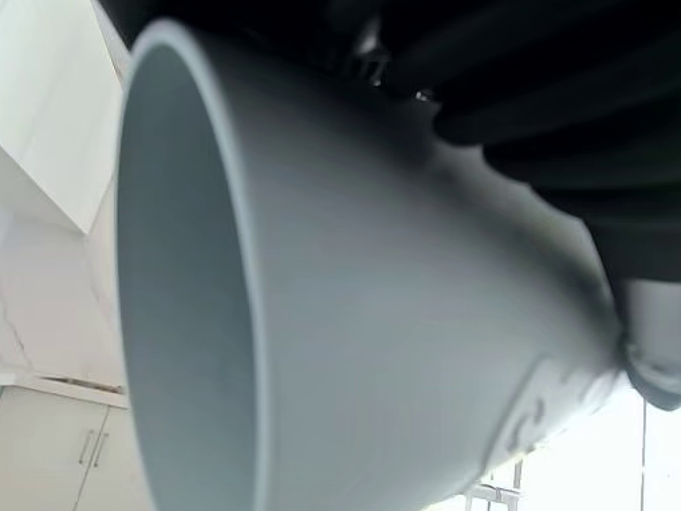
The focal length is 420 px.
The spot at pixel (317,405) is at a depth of 5cm.
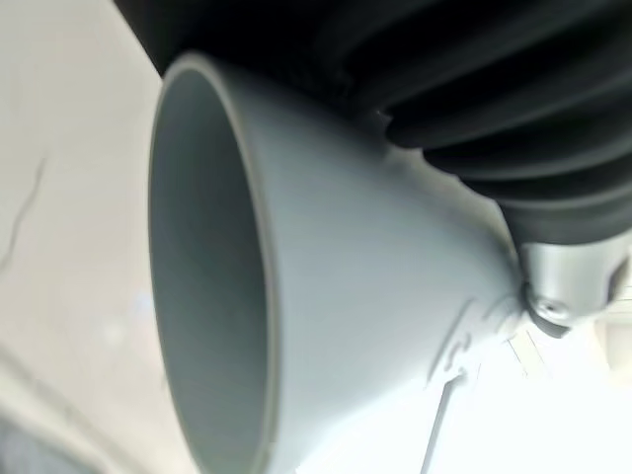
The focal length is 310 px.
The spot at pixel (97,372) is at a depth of 66cm.
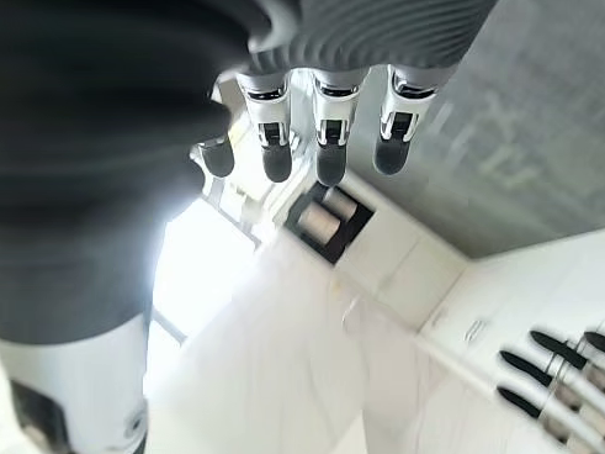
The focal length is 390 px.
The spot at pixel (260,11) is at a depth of 6cm.
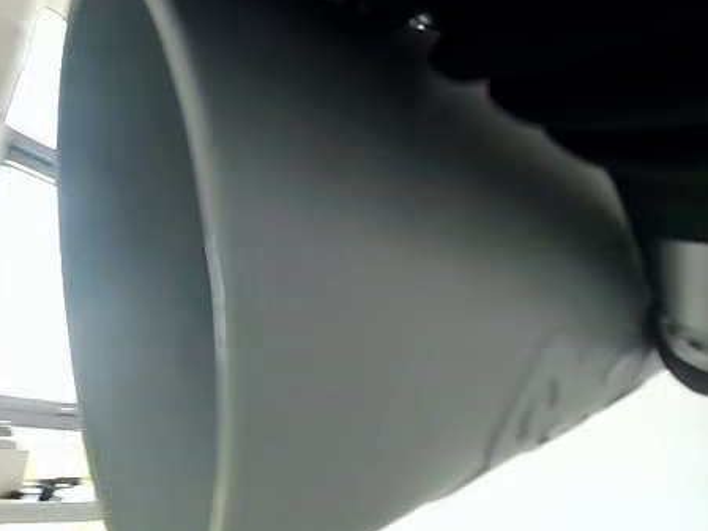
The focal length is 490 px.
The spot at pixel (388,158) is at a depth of 6cm.
